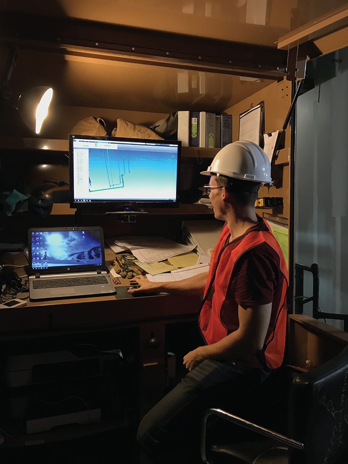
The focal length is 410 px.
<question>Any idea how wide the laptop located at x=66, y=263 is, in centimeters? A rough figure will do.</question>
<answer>37</answer>
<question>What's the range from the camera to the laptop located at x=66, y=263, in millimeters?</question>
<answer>1948</answer>
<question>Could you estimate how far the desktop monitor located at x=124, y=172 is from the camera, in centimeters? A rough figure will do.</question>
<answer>208</answer>
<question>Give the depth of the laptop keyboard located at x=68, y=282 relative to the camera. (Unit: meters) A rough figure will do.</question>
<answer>1.84</answer>
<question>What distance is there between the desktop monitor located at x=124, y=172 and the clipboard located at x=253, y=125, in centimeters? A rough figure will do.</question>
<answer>73</answer>
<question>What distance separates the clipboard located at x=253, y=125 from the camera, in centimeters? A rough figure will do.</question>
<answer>219</answer>
